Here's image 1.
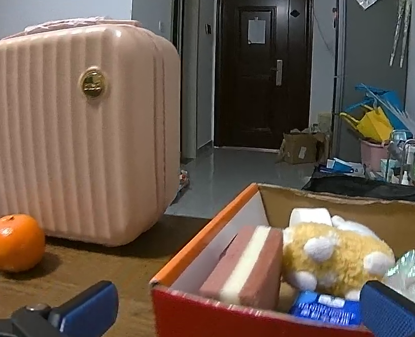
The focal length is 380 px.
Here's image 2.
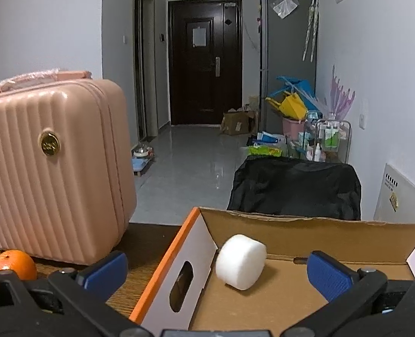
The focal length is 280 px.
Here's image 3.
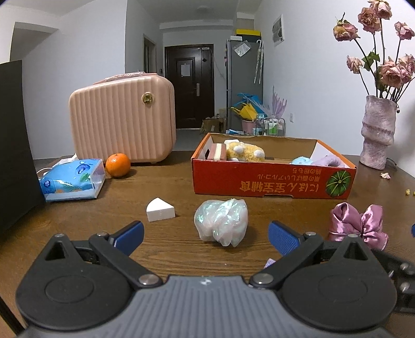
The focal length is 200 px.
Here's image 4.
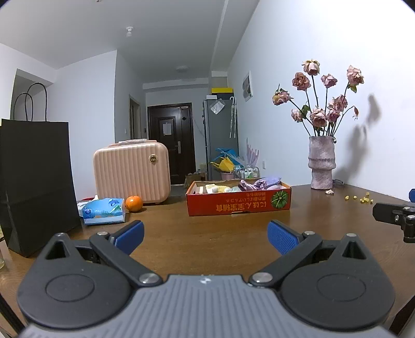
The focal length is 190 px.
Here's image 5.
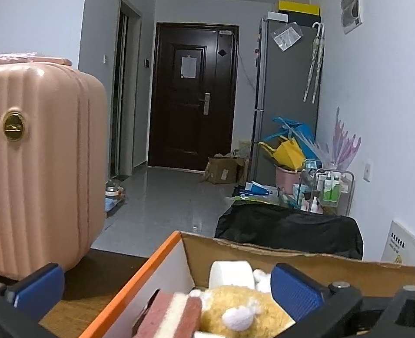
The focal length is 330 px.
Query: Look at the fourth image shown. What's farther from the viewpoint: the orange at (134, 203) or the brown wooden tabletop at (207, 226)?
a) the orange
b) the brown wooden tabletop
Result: a)
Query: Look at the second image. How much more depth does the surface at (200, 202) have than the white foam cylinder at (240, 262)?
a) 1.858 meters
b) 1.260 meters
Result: a)
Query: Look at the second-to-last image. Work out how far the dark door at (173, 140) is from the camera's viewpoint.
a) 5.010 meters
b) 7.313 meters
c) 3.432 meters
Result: a)
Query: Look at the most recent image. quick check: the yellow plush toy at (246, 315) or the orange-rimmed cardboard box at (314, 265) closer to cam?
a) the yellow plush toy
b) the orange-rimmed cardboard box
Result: a)
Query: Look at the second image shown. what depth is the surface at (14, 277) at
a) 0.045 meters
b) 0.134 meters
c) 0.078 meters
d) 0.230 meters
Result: c)
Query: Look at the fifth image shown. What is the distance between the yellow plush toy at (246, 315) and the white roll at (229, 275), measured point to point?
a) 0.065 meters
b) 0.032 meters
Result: a)
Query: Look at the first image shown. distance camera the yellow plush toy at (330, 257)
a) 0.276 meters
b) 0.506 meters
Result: a)
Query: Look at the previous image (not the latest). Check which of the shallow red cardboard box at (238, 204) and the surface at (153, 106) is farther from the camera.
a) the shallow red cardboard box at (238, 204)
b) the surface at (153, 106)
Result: b)
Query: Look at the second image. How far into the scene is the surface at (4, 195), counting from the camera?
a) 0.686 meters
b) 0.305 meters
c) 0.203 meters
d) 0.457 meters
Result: b)
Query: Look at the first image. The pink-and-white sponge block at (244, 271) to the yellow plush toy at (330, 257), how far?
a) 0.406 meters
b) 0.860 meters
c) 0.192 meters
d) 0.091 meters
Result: d)
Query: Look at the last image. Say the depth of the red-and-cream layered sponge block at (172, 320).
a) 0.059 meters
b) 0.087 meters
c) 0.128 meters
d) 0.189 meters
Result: d)
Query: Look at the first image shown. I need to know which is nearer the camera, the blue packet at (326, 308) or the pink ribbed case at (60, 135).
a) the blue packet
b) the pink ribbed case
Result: a)
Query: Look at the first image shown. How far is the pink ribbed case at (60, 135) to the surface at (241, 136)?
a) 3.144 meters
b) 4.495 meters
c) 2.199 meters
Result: b)
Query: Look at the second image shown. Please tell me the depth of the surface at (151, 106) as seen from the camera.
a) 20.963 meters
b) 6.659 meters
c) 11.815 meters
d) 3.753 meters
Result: d)
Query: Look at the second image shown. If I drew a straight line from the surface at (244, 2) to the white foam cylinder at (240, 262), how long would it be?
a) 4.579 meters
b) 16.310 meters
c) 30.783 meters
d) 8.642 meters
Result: a)
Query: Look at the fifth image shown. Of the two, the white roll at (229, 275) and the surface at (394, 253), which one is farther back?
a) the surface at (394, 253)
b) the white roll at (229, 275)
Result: a)
